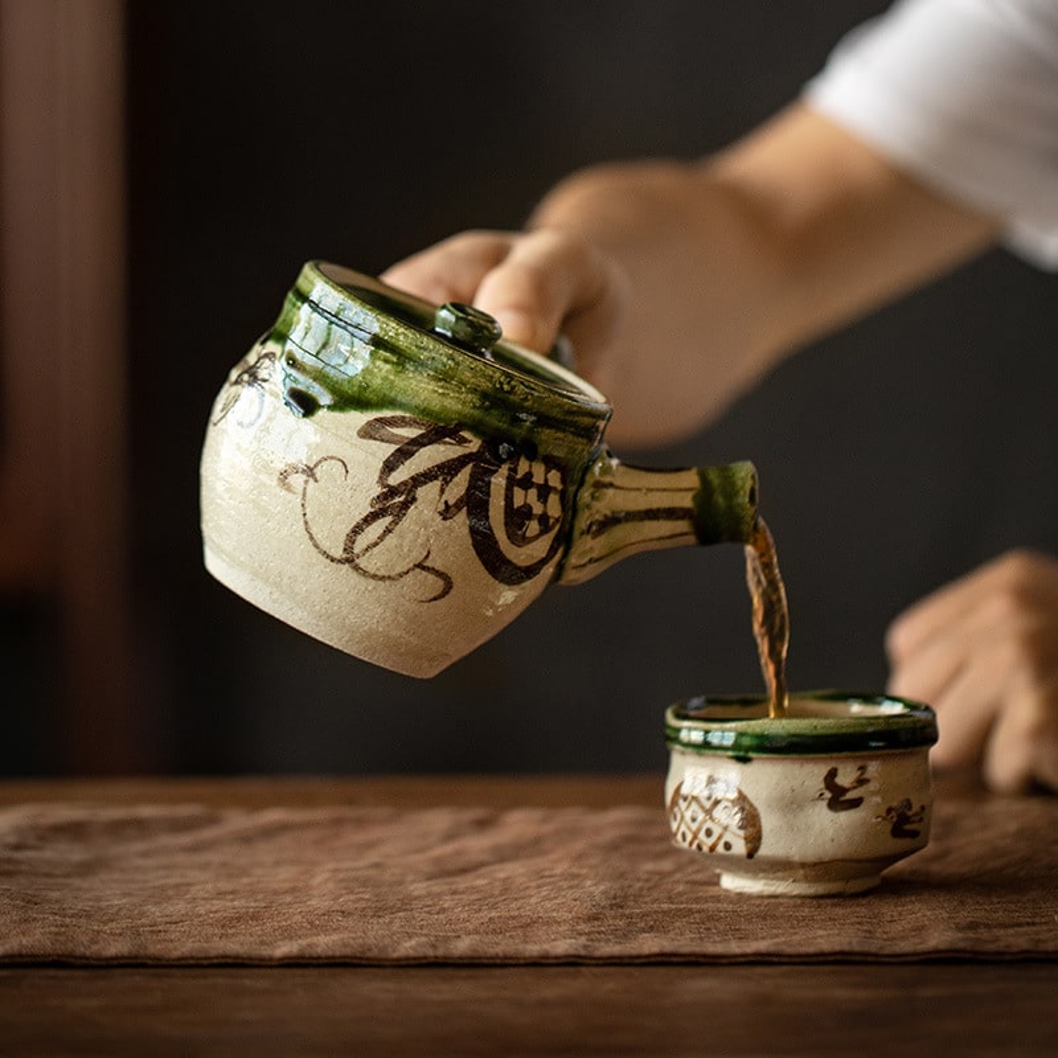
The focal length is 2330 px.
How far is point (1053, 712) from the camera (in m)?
0.761
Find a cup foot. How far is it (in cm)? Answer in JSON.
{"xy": [796, 885], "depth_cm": 59.1}
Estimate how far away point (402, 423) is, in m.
0.560
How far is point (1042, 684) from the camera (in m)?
0.775
